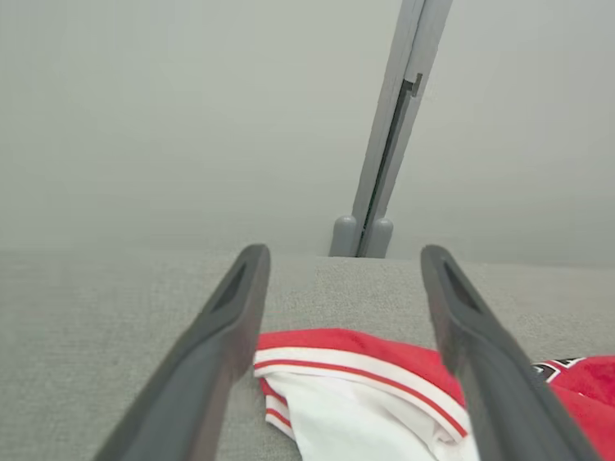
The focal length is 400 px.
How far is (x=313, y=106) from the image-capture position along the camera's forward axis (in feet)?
1.990

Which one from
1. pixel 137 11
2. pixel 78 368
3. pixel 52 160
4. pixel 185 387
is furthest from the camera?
pixel 52 160

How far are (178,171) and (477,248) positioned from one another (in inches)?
22.86

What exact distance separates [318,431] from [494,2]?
0.589 m

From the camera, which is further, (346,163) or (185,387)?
(346,163)

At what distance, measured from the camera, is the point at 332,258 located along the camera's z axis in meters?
0.431

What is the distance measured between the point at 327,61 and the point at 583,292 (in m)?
0.450

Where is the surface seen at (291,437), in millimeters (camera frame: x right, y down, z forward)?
(-10, 128, 249)

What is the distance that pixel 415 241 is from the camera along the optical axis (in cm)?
76.8

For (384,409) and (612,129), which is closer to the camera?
(384,409)

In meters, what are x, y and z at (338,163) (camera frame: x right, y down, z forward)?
(0.052, -0.111, 0.664)

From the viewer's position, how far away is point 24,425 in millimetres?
246

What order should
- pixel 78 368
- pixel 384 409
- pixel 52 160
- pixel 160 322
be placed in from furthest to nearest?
pixel 52 160
pixel 160 322
pixel 78 368
pixel 384 409

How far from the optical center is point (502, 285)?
41.8 centimetres

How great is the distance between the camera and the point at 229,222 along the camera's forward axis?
0.718 m

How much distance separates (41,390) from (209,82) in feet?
1.448

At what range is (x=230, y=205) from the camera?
696 mm

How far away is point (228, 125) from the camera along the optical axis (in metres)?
0.618

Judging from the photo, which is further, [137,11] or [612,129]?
[612,129]

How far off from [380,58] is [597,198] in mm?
534

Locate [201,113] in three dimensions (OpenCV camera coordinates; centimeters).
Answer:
(-15.2, -17.1, 60.5)

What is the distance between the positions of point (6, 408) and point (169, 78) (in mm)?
450

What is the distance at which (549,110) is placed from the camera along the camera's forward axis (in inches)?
24.67
